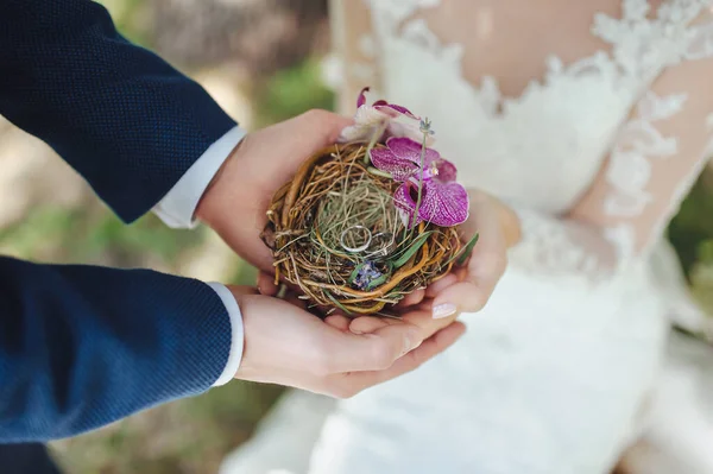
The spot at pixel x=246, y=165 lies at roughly 650 millimetres from the camera.
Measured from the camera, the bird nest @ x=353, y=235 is 601 millimetres away.
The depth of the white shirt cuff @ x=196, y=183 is 648 millimetres.
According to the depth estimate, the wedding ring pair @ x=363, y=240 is 601 millimetres from the camera.
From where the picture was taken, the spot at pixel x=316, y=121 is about 648 millimetres away.
